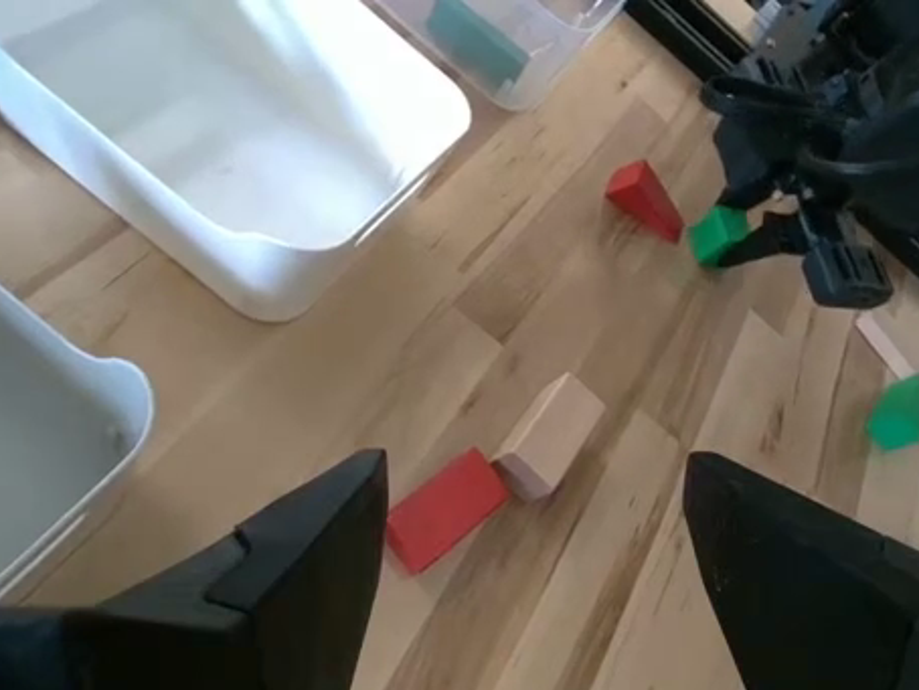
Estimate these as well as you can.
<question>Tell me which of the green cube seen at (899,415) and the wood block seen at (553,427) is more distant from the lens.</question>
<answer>green cube</answer>
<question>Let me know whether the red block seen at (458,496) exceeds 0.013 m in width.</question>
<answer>yes</answer>
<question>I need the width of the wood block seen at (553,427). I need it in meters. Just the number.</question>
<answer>0.033</answer>
